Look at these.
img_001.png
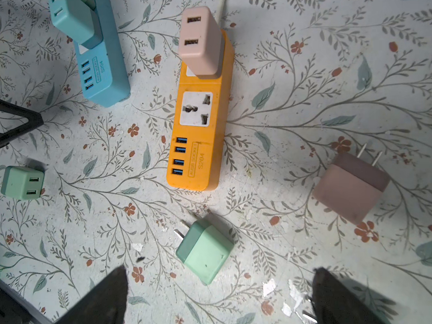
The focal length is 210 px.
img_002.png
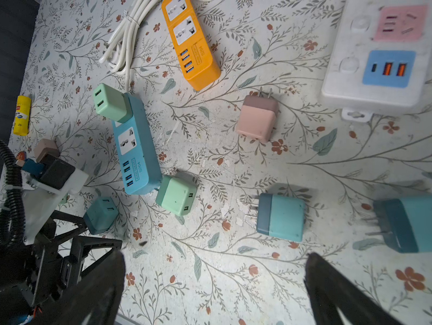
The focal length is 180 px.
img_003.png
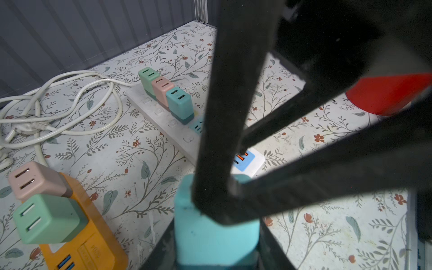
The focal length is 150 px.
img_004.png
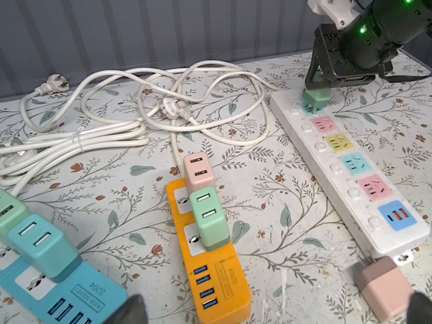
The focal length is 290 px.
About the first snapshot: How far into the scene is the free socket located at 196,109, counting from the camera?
Approx. 21.8 centimeters
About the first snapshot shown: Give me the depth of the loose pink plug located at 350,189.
Approx. 16.6 centimeters
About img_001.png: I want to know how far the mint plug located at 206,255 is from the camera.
Approx. 20.1 centimeters
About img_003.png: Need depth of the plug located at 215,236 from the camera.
Approx. 6.8 centimeters
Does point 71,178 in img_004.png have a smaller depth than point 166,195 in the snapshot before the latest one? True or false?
False
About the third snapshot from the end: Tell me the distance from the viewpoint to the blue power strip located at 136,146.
Approx. 28.0 centimeters
